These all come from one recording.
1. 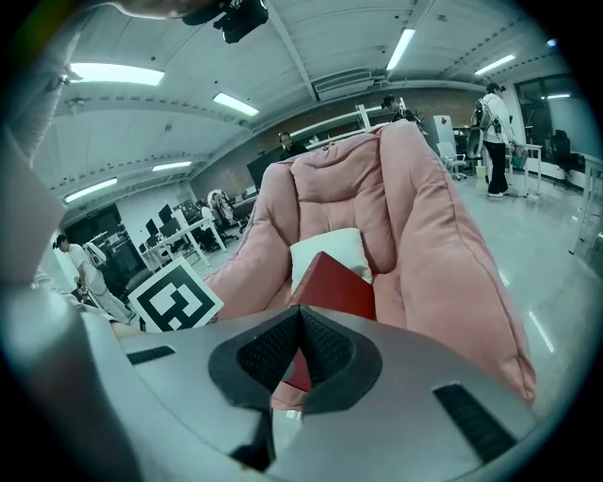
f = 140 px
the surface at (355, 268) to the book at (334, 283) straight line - 9.8 cm
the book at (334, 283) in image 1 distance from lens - 29.5 cm
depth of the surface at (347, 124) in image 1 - 275.5 cm
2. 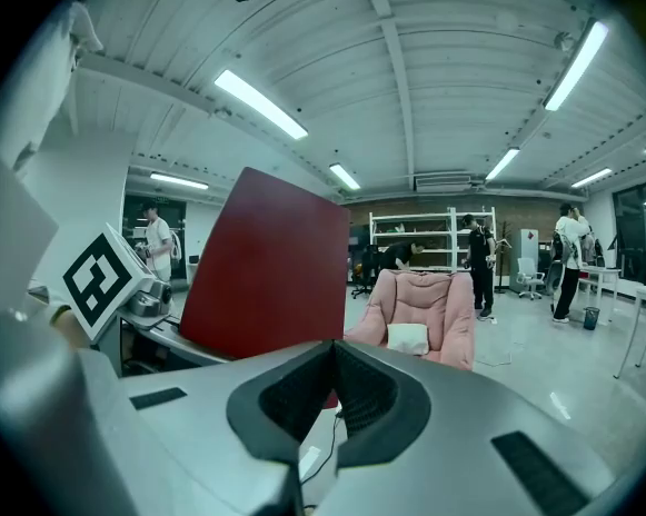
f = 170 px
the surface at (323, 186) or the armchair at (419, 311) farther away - The surface at (323, 186)
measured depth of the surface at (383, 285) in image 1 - 32.7 cm
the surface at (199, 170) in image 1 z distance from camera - 424.2 cm
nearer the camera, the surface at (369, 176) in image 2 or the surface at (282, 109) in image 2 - The surface at (282, 109) in image 2
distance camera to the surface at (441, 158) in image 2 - 251.9 cm
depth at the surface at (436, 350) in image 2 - 74.5 cm
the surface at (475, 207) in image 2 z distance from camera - 312.2 cm
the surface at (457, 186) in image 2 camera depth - 305.0 cm
